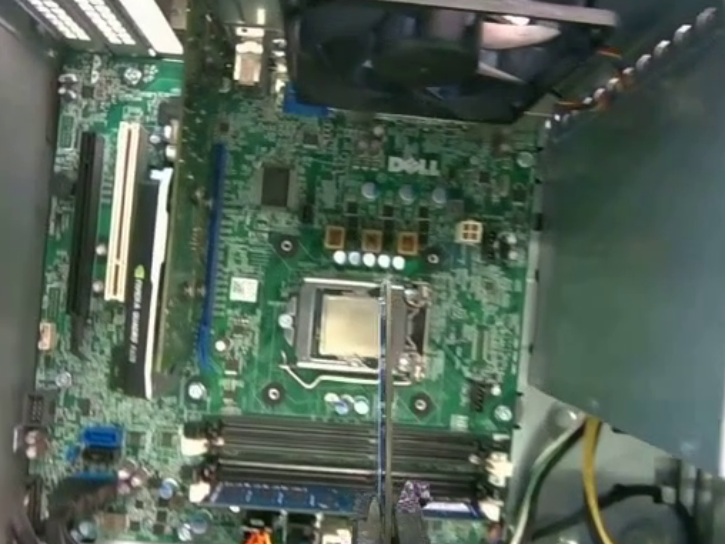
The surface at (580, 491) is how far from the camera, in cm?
30.4 centimetres
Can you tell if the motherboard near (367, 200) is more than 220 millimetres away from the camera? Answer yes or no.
Yes
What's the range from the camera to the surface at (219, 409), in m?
0.282 metres
